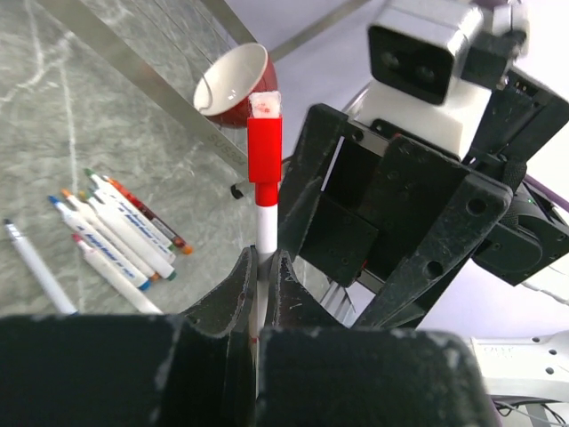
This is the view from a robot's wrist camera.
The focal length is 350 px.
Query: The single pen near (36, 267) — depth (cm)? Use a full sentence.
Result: The depth of the single pen near (36, 267) is 25.2cm.
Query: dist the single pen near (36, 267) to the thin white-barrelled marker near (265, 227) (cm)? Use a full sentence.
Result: The single pen near (36, 267) and the thin white-barrelled marker near (265, 227) are 21.5cm apart.
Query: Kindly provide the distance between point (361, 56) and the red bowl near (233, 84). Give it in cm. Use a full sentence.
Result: Going straight from point (361, 56) to the red bowl near (233, 84) covers 28.6cm.
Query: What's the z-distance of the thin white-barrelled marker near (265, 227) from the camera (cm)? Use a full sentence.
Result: In this image, the depth of the thin white-barrelled marker near (265, 227) is roughly 13.2cm.
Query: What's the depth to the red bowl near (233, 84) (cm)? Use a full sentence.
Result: The camera's distance to the red bowl near (233, 84) comes out to 47.4cm.
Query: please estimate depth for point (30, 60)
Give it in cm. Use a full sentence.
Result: The scene depth at point (30, 60) is 30.9cm.
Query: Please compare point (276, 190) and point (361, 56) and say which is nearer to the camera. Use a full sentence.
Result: Looking at point (276, 190) and point (361, 56), what sits nearer the lens is point (276, 190).
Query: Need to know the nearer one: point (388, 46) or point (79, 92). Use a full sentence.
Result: Looking at point (388, 46) and point (79, 92), the camera sits closer to point (388, 46).
